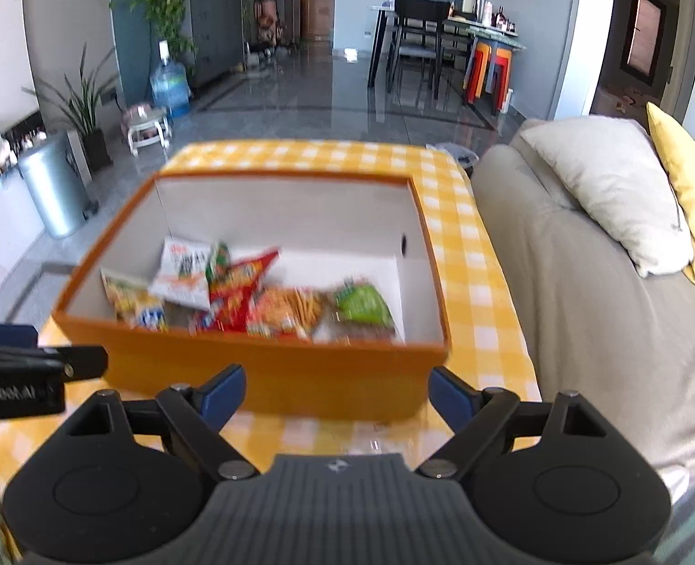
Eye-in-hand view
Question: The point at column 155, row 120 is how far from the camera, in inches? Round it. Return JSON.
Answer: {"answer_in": 61}

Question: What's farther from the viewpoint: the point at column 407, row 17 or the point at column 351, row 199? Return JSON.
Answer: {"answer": "point at column 407, row 17"}

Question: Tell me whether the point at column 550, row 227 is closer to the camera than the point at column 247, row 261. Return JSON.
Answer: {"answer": false}

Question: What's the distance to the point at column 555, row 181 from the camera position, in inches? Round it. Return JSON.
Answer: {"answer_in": 24}

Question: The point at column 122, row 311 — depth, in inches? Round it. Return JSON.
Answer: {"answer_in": 10}

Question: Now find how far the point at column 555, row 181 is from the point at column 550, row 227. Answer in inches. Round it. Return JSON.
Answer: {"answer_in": 6}

